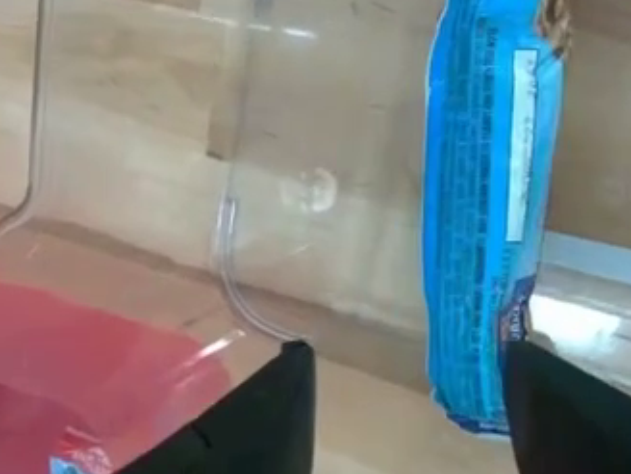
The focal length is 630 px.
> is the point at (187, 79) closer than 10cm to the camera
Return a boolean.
False
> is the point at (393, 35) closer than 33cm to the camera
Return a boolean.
True
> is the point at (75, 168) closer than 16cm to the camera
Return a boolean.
False
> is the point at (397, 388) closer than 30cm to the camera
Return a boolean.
True
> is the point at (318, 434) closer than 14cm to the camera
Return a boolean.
False
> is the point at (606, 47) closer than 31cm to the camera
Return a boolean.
True
